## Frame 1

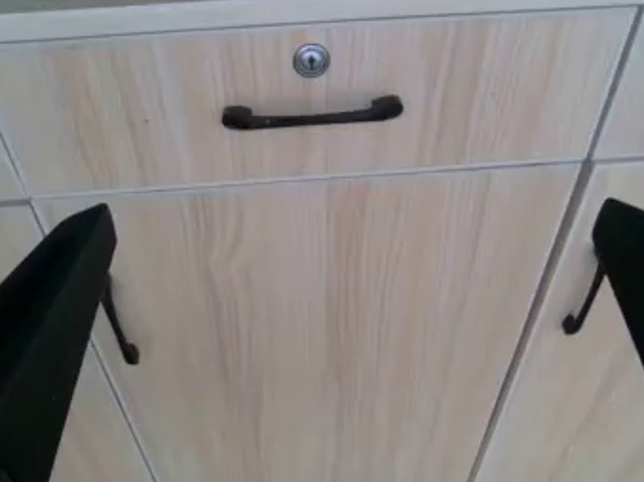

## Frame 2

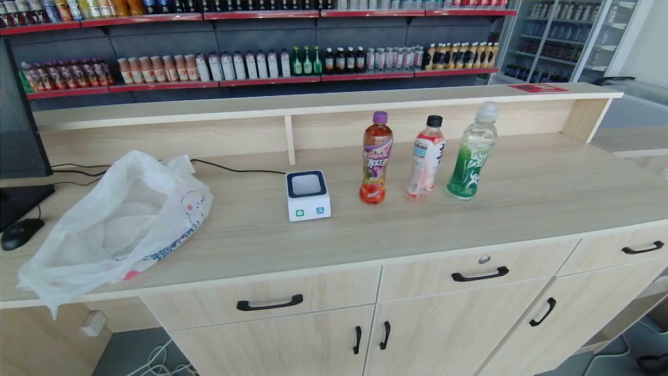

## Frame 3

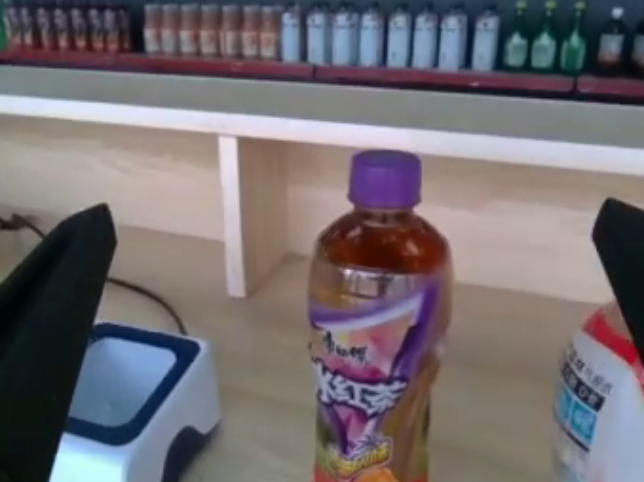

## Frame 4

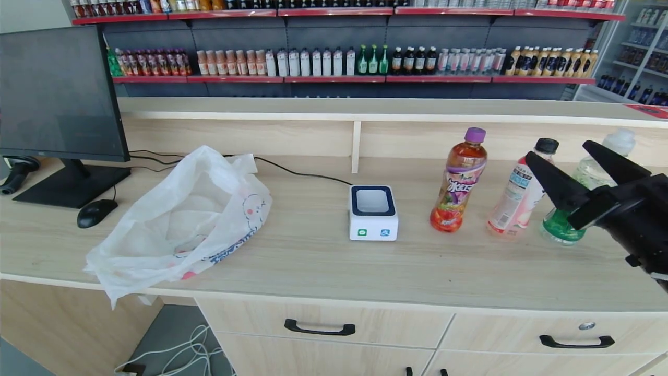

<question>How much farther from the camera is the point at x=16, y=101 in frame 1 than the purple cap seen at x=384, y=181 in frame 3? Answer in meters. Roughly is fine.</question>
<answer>0.19 metres.</answer>
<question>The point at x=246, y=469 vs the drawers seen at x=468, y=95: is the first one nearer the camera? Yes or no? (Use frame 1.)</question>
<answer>No.</answer>
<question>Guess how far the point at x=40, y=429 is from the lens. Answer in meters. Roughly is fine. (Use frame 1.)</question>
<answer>0.09 metres.</answer>
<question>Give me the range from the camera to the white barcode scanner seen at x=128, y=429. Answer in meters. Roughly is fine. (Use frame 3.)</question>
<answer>0.34 metres.</answer>
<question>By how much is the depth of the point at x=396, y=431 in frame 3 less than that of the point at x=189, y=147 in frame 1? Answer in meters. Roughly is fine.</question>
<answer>0.19 metres.</answer>
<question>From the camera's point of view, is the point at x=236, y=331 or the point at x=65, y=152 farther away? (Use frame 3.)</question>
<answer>The point at x=65, y=152.</answer>
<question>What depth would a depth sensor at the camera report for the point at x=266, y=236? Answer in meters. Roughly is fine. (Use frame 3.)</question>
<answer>0.61 metres.</answer>
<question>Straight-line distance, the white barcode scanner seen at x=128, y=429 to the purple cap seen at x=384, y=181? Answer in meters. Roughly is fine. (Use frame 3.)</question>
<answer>0.21 metres.</answer>
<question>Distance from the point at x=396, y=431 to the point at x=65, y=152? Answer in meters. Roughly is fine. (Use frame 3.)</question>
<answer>0.60 metres.</answer>
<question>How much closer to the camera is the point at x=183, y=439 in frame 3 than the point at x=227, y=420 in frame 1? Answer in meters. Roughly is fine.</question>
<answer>0.39 metres.</answer>
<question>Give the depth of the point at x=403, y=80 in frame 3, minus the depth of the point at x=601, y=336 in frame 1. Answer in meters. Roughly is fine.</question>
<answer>1.26 metres.</answer>
